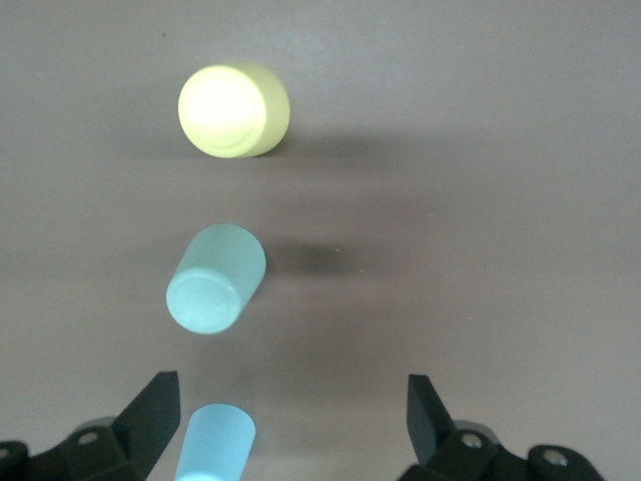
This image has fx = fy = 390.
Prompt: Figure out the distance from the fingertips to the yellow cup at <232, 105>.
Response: 0.171 meters

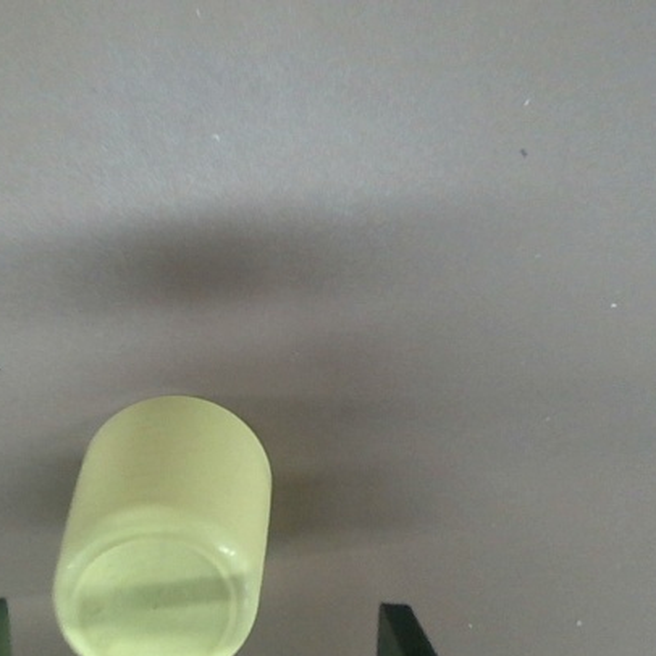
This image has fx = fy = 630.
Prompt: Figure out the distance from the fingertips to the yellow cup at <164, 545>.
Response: 0.021 meters

